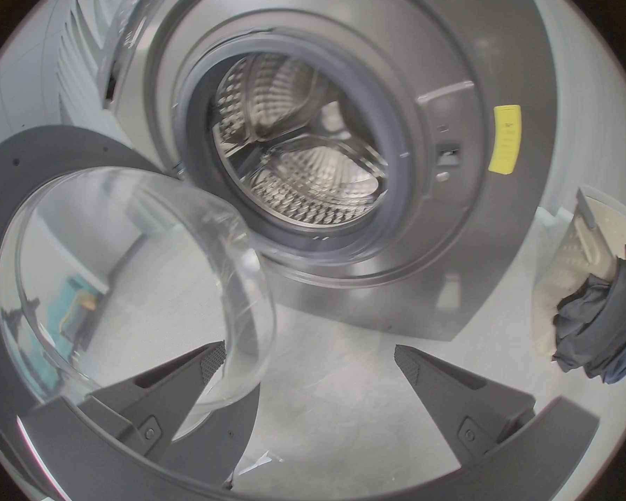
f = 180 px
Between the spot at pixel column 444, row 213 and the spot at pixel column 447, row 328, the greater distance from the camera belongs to the spot at pixel column 447, row 328.
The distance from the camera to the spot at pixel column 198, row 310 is 80.7 cm.
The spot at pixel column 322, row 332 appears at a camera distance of 53.2 cm.
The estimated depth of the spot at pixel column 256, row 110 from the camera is 42.0 cm.
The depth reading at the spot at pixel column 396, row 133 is 12.0 cm.
